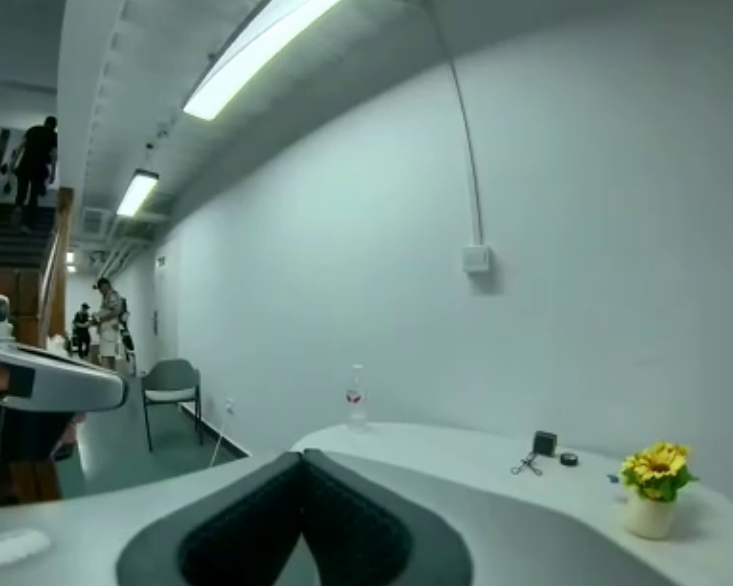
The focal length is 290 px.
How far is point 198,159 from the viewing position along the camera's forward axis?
2.290m

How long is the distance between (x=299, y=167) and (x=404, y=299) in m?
1.086

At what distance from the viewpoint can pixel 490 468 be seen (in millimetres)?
753

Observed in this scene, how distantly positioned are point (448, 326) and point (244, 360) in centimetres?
158.8

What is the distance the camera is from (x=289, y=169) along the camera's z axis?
1.797 m

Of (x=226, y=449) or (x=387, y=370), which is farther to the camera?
(x=226, y=449)

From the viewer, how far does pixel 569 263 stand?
96.3 cm

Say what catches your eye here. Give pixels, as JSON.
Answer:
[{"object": "small white pot", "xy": [649, 514]}]

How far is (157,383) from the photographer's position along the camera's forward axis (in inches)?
71.79

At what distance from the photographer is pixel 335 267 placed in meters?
1.570

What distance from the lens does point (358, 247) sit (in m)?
1.480

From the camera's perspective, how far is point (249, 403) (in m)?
2.017

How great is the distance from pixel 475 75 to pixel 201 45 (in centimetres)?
137.8

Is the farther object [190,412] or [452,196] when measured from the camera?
[190,412]

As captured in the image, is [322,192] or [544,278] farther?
[322,192]

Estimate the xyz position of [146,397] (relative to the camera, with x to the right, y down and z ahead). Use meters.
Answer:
(-1.687, 0.825, 1.772)

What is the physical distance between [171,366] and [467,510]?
222.9cm

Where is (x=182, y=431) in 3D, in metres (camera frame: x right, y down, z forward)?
(-1.588, 1.251, 2.082)
